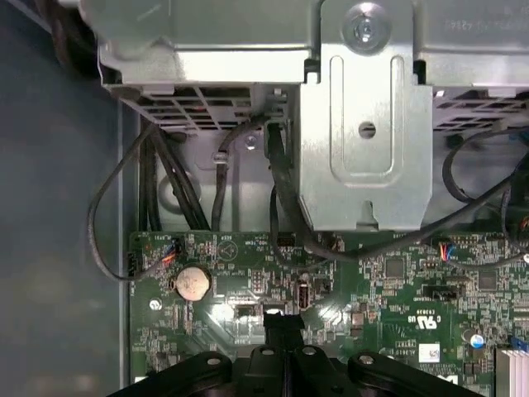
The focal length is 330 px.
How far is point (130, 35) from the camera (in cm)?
11.4
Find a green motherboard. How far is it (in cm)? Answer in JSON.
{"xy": [401, 305], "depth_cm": 20.2}
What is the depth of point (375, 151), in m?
0.117
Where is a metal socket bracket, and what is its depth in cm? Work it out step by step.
Location: (364, 123)
Endpoints: (298, 115), (431, 115)
Apparent size = 431 − 298 = 133 px
Real size ≈ 4.8 cm
Depth = focal length × real size ÷ apparent size = 330 × 4.8 ÷ 133 = 11.9 cm
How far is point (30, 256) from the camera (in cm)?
11.7
